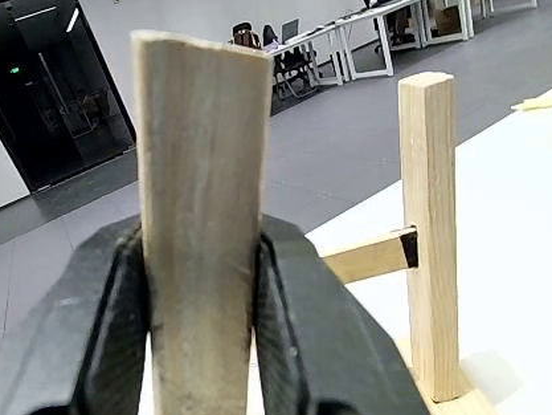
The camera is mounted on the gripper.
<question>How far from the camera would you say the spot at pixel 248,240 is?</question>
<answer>78 mm</answer>
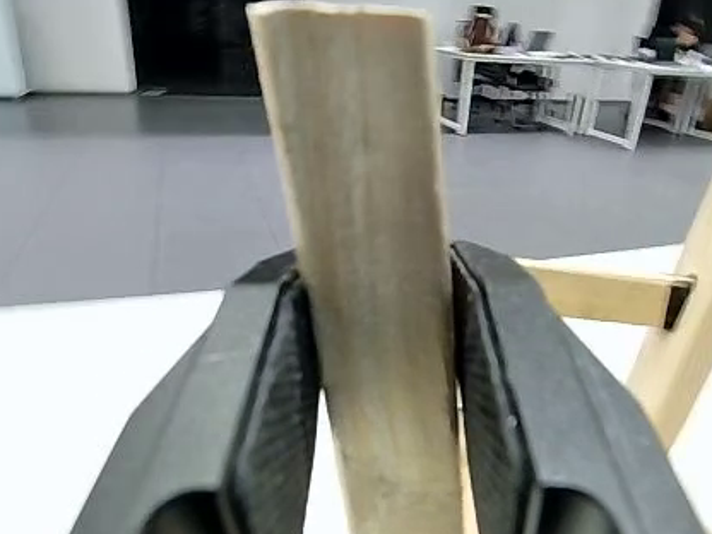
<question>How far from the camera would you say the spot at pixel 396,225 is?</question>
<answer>76 mm</answer>
